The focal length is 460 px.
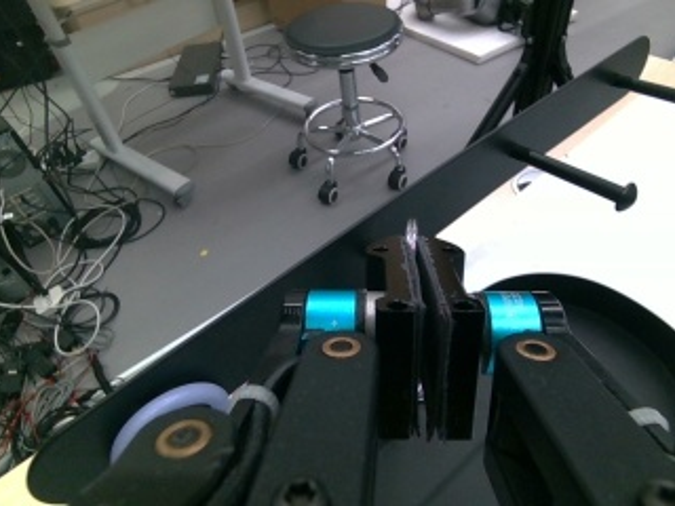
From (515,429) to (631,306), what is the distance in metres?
0.269

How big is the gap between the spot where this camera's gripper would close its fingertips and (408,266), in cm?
1.7

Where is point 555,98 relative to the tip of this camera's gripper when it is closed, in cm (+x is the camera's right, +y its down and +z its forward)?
(5.9, -6.2, 4.3)

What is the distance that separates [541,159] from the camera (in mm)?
147

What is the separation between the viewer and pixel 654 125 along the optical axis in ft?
1.498

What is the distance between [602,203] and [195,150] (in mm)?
1523

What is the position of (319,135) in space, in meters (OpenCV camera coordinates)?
(-0.060, -0.405, 1.591)

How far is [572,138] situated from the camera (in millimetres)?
470

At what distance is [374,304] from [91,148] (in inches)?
73.22

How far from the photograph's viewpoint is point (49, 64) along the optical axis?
2184 millimetres

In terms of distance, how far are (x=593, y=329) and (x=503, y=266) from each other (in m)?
0.080

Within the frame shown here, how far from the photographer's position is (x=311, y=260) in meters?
0.115

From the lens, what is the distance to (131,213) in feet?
4.770

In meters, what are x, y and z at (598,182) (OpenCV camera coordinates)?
(0.078, -0.021, 0.132)

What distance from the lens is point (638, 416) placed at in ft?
0.197

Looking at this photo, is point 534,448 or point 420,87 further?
point 420,87

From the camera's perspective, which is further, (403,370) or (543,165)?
(543,165)

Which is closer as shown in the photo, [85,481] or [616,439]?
[616,439]

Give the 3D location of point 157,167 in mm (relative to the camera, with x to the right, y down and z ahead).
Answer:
(-575, -274, 1503)

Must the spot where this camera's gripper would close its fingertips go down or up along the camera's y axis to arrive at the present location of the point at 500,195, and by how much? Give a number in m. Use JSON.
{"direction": "up", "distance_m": 0.063}

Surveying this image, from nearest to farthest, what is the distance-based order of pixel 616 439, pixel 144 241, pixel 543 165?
pixel 616 439, pixel 543 165, pixel 144 241

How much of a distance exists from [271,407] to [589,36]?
246.1 centimetres

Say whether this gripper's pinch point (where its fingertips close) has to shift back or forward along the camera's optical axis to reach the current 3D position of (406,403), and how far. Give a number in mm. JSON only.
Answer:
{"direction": "back", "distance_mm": 32}

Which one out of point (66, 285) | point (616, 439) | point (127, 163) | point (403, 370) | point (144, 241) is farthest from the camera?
point (127, 163)

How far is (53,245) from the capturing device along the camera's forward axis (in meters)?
1.383

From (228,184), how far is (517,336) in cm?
152.1

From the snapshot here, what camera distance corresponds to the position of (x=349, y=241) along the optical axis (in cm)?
11.0
